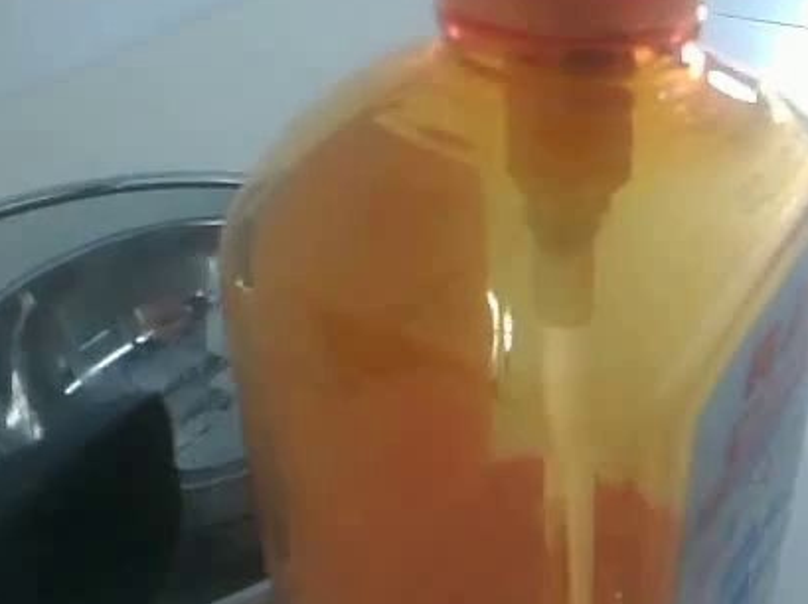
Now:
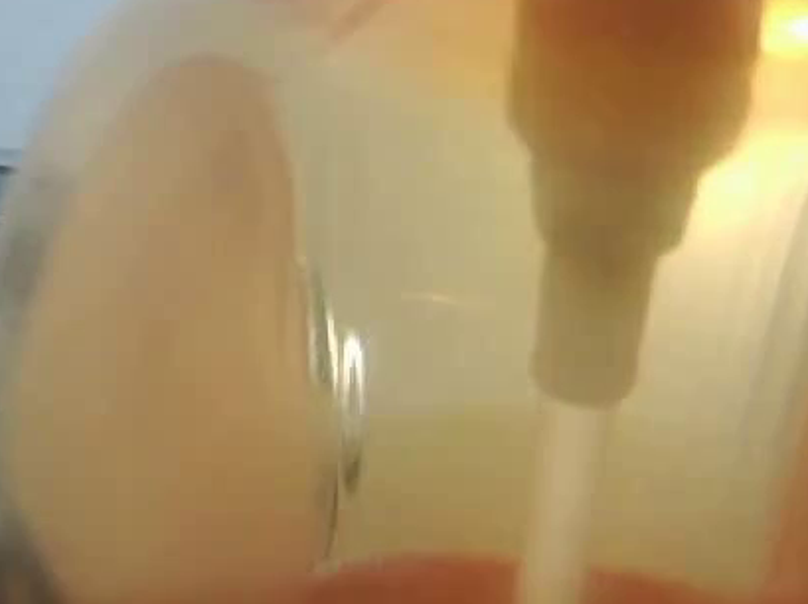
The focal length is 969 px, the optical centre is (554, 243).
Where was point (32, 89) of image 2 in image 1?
[254, 134]
